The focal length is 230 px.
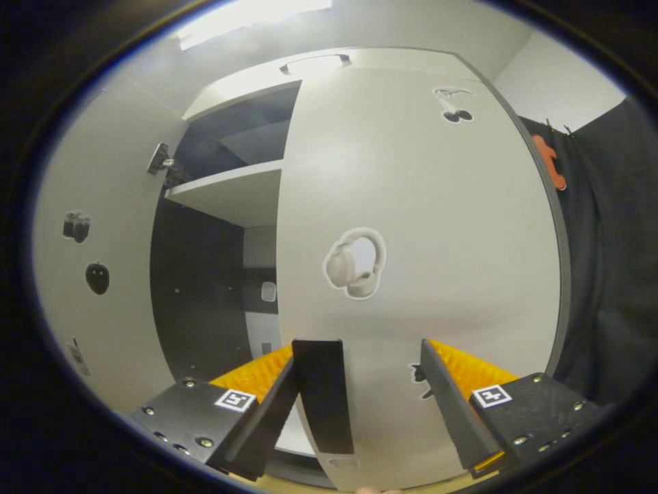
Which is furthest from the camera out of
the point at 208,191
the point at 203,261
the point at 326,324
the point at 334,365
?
the point at 203,261

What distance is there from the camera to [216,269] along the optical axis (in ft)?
1.381

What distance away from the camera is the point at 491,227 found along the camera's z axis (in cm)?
14.1

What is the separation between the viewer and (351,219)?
0.165 metres

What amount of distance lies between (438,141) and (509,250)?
0.419ft

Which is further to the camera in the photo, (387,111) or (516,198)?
(387,111)

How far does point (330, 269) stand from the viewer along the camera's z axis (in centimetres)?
16.2

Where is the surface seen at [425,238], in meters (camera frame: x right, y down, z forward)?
(0.071, -0.008, 0.152)

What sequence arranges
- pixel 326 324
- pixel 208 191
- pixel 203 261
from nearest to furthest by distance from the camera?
pixel 326 324, pixel 208 191, pixel 203 261

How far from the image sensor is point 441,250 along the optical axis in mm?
148

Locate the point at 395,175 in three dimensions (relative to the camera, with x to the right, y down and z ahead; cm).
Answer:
(5.3, -6.7, 16.5)

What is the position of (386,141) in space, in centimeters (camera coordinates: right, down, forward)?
(4.8, -10.8, 17.2)

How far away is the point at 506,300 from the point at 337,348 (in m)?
0.139

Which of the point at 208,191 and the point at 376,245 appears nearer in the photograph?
the point at 376,245

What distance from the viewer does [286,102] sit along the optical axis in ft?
0.934

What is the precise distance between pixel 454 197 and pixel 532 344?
0.170 metres

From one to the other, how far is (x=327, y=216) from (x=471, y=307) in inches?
5.46

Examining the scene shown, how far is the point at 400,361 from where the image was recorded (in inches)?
5.49

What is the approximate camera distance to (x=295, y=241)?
6.73 inches

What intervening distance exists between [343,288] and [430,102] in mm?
237

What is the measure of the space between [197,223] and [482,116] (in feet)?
1.598

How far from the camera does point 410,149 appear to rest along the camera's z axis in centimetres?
16.6

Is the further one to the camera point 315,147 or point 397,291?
point 315,147
